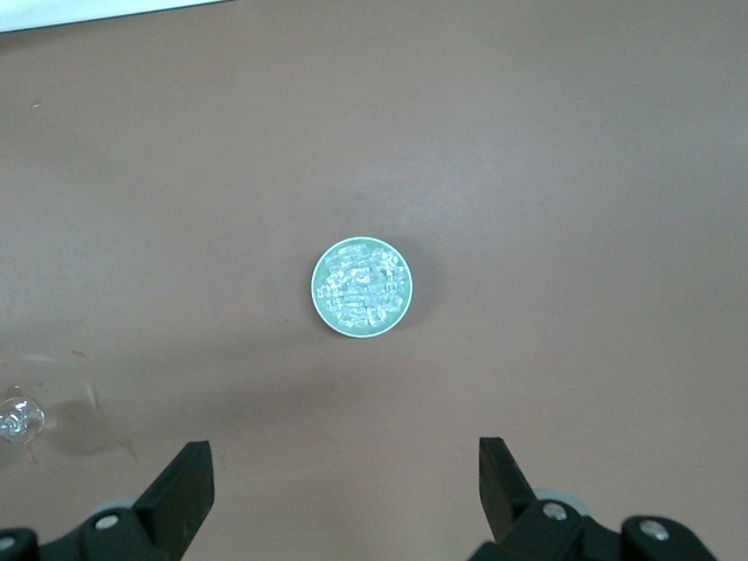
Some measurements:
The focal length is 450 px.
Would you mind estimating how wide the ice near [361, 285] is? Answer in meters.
Best guess: 0.114 m.

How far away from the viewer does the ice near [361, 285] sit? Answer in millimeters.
I'd estimate 618 mm.

